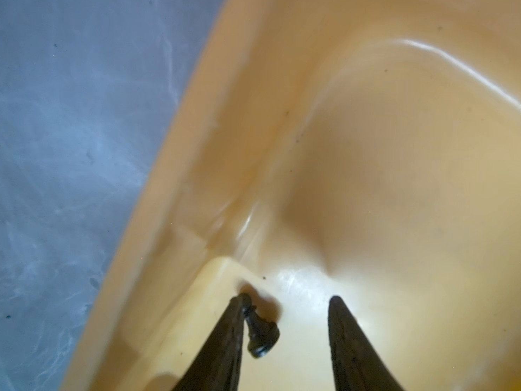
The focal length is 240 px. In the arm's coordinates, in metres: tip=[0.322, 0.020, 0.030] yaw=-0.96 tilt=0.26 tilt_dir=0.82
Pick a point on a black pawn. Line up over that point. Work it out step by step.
Black pawn: at (260, 330)
Where the gripper would land: (286, 281)
Error right in the image ≈ -0.012 m
Error up in the image ≈ -0.020 m
Image right, in the arm's axes = (cos(yaw), sin(yaw)) = (cos(-0.96), sin(-0.96)) = (0.574, -0.819)
Image up, in the arm's axes = (-sin(yaw), cos(yaw)) = (0.819, 0.574)
Move = error right · image right + error up · image up = -0.012 · (0.574, -0.819) + (-0.020) · (0.819, 0.574) = (-0.023, -0.002) m
Target = tip + move = (0.322, 0.020) + (-0.023, -0.002) = (0.299, 0.018) m
Distance to move = √((-0.023)² + (-0.002)²) = 0.023 m
Lined up to begin with (within 0.02 m)? 0.023 ≥ 0.02, so no
